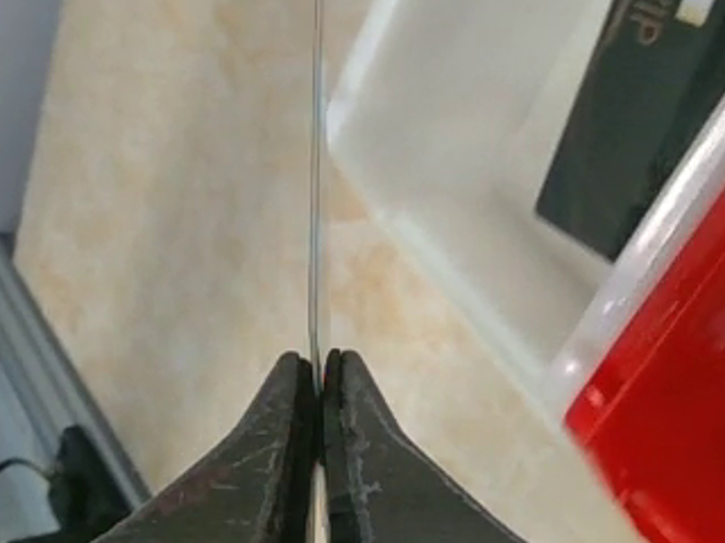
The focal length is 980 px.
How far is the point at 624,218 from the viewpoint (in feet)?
0.897

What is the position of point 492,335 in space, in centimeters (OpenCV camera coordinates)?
(3.9, 1.9, 29.7)

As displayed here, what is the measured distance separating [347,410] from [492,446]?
0.254 m

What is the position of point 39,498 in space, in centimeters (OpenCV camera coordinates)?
(-21.8, 15.3, 66.1)

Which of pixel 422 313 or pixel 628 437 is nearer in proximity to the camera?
pixel 628 437

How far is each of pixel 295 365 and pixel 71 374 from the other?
557 mm

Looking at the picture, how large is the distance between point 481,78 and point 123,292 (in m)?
0.344

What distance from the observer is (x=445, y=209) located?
0.330m

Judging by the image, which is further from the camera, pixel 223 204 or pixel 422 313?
pixel 223 204

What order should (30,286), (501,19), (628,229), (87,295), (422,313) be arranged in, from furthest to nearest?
(30,286), (87,295), (422,313), (501,19), (628,229)

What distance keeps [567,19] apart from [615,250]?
81 millimetres

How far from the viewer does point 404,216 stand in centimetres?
32.5

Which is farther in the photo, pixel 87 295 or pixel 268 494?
pixel 87 295

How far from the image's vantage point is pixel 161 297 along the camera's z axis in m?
0.549

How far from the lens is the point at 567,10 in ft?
1.008

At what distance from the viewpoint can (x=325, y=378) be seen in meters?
0.130

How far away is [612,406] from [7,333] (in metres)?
0.611

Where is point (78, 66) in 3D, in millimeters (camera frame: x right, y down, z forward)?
(-184, -133, 626)

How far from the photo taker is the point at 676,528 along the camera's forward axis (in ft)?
0.818

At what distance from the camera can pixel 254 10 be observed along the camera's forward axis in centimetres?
46.6

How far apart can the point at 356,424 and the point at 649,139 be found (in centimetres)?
18.2

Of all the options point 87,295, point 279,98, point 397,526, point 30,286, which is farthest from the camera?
point 30,286

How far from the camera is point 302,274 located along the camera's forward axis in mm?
446
